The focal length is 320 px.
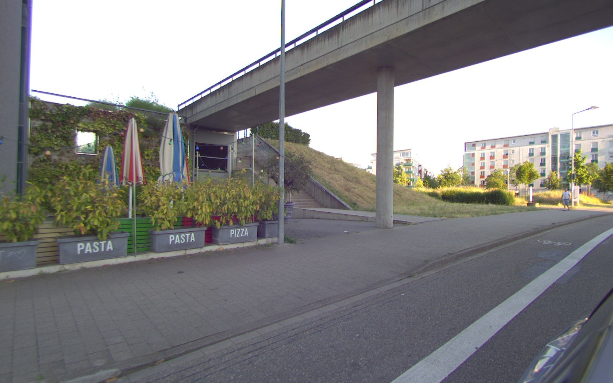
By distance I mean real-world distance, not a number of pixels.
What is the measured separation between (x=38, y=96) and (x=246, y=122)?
1052 centimetres

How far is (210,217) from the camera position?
721 cm

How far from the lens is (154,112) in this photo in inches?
744

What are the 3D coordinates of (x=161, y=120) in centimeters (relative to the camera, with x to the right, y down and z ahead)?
(-855, -392, 1920)

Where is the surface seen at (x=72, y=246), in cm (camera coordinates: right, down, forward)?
(-377, 92, 521)

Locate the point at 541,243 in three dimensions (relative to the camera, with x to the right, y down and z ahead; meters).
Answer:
(6.66, 1.48, 8.84)

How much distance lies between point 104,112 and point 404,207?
730 inches

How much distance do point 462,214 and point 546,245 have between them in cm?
768

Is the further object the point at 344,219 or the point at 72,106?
the point at 72,106

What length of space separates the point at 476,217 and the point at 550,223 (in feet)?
9.30

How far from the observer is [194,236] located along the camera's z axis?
6537mm

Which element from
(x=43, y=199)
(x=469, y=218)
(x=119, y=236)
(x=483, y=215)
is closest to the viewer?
(x=43, y=199)

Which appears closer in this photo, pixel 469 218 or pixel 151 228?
pixel 151 228

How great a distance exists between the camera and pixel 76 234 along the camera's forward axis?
17.9 feet

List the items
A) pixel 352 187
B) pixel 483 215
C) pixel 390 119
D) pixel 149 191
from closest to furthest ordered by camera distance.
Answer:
1. pixel 149 191
2. pixel 390 119
3. pixel 483 215
4. pixel 352 187

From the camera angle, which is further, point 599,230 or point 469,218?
point 469,218

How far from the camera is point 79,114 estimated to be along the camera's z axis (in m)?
16.6

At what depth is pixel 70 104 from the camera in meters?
16.3

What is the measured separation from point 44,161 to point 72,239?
14.0m

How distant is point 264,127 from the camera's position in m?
27.0

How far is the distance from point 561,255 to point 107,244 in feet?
31.0

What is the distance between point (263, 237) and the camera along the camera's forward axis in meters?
7.80

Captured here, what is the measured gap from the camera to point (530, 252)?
750 centimetres
